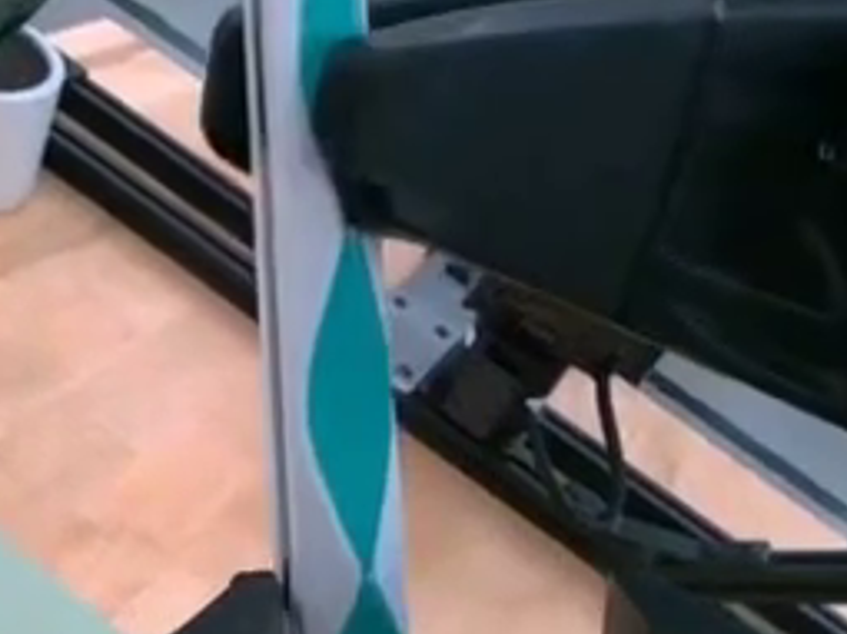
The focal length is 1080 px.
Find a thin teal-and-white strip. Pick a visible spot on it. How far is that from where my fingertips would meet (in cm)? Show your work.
Where the fingertips would meet: pixel (443, 610), depth ≈ 11.0 cm
Thin teal-and-white strip: pixel (333, 413), depth ≈ 9.9 cm
Ahead = object depth - fingertip depth = 9.9 - 11.0 = -1.1 cm
Right of the fingertips ≈ -1.1 cm
Down from the fingertips ≈ -2.0 cm
Straight-line distance = sqrt(ahead^2 + right^2 + down^2) = sqrt((-1.1)^2 + (-1.1)^2 + (-2.0)^2) = 2.5 cm
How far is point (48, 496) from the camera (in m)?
0.471
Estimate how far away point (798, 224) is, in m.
0.115
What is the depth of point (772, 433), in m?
2.270
